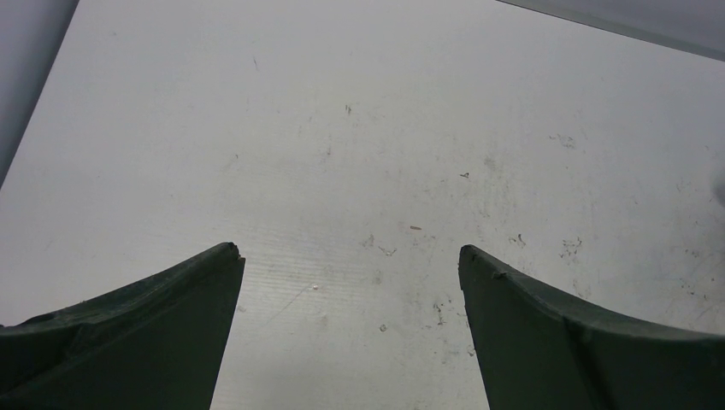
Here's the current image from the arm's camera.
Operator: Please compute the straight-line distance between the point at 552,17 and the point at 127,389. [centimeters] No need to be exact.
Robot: 65 cm
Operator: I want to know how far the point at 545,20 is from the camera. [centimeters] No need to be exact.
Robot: 54 cm
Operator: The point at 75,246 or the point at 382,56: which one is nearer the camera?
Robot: the point at 75,246
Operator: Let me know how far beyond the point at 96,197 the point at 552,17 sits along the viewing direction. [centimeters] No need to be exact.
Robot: 19 cm
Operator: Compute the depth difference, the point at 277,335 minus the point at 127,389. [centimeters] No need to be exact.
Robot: 26 cm
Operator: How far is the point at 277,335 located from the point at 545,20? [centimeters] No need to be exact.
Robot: 56 cm
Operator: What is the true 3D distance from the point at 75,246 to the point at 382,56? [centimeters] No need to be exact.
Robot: 38 cm
